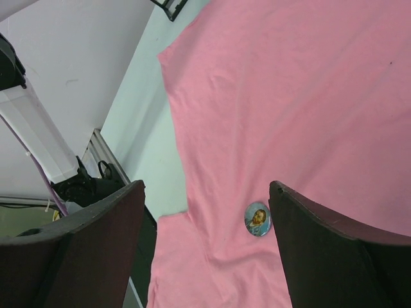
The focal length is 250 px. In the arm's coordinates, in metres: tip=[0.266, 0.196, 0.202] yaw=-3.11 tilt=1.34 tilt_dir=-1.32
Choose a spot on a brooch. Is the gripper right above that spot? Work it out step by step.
Brooch: at (257, 219)
Spot straight below the gripper: (321, 213)
Offset right in the picture ≈ -0.080 m
Offset up in the picture ≈ 0.001 m
Picture right, in the arm's axes = (cos(yaw), sin(yaw)) = (cos(-3.11), sin(-3.11)) = (-1.000, -0.032)
Picture up, in the arm's axes = (-sin(yaw), cos(yaw)) = (0.032, -1.000)
Move = offset right × picture right + offset up × picture up = -0.080 × (-1.000, -0.032) + 0.001 × (0.032, -1.000) = (0.080, 0.002) m
Target = tip + move = (0.266, 0.196) + (0.080, 0.002) = (0.346, 0.198) m
Length of the move = √(0.080² + 0.002²) = 0.080 m
Lined up (within 0.02 m)? 0.080 ≥ 0.02, so no
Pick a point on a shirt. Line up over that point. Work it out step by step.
Shirt: at (276, 109)
Spot straight below the gripper: (321, 213)
Offset right in the picture ≈ -0.036 m
Offset up in the picture ≈ 0.143 m
Picture right, in the arm's axes = (cos(yaw), sin(yaw)) = (cos(-3.11), sin(-3.11)) = (-1.000, -0.032)
Picture up, in the arm's axes = (-sin(yaw), cos(yaw)) = (0.032, -1.000)
Move = offset right × picture right + offset up × picture up = -0.036 × (-1.000, -0.032) + 0.143 × (0.032, -1.000) = (0.041, -0.142) m
Target = tip + move = (0.266, 0.196) + (0.041, -0.142) = (0.307, 0.054) m
Length of the move = √(0.041² + (-0.142)²) = 0.148 m
Lined up before the move (within 0.02 m)? 0.148 ≥ 0.02, so no
